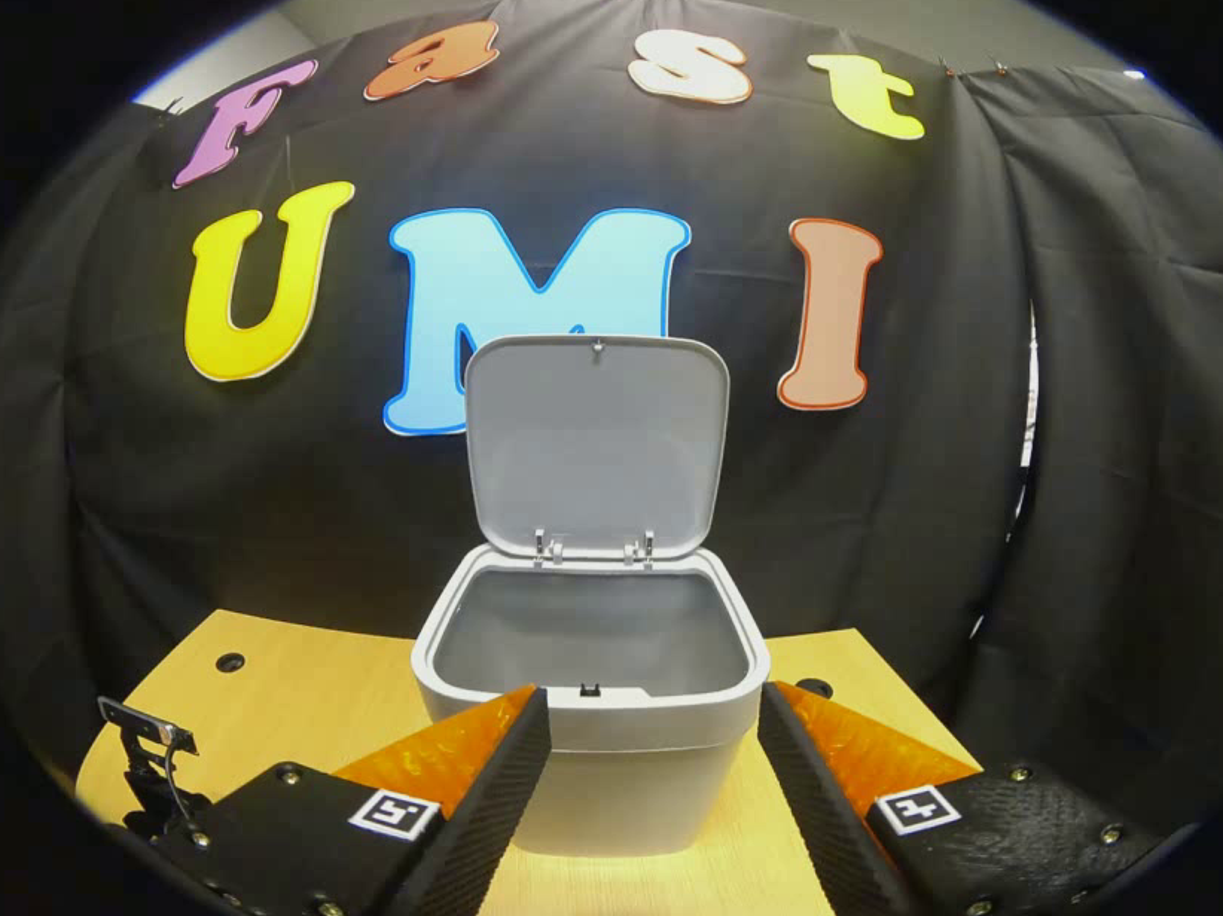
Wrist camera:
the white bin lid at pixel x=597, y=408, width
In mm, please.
Approximately 186 millimetres.

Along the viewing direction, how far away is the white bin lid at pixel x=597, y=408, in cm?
I'd say 32.3 centimetres.

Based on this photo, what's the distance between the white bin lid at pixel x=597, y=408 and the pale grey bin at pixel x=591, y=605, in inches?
Approximately 7.5 inches.

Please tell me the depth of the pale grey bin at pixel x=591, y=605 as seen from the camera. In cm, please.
It's about 39.4 centimetres away.

